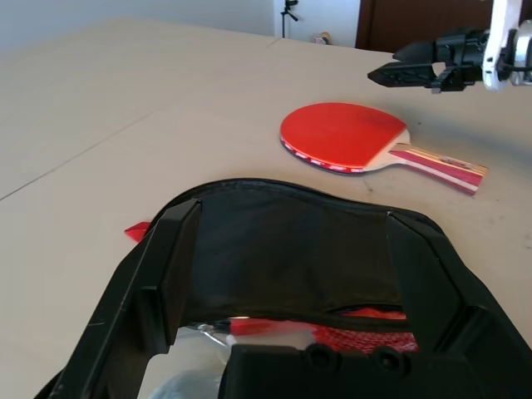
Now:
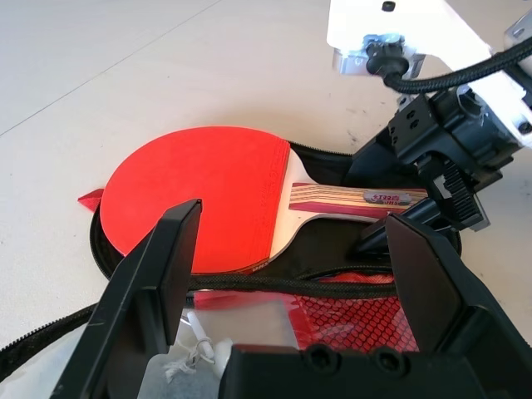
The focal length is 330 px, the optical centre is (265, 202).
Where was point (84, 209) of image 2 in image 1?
[129, 239]
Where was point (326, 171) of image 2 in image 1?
[345, 216]
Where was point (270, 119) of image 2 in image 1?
[294, 166]
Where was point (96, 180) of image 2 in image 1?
[138, 214]
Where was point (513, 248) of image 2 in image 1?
[516, 294]
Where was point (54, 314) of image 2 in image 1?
hidden
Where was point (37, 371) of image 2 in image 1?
hidden
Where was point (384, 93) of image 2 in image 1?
hidden
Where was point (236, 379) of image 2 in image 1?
on the gripper
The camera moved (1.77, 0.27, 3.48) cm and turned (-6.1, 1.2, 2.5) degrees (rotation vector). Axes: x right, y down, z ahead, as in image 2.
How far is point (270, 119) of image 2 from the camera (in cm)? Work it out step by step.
In image 1: (294, 166)
Lens distortion: small
Without the rotation = (294, 166) rotated by (6.1, -1.2, -2.5) degrees = (285, 129)
Parallax in x = 285 - 270 = 15 px
Pixels from centre = 285 - 265 = 20 px
Depth = (focal length * move right - pixels from centre * move ahead) / parallax = (330 * 1.77 - 20 * 3.48) / 15 = (584.1 - 69.6) / 15 = 514.5 / 15 = 34.3 cm
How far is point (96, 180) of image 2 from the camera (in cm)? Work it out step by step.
In image 1: (138, 214)
Lens distortion: small
Without the rotation = (138, 214) rotated by (6.1, -1.2, -2.5) degrees = (130, 185)
Parallax in x = 130 - 96 = 34 px
Pixels from centre = 130 - 265 = -135 px
Depth = (focal length * move right - pixels from centre * move ahead) / parallax = (330 * 1.77 - (-135) * 3.48) / 34 = (584.1 - (-469.8)) / 34 = 1053.9 / 34 = 31.0 cm
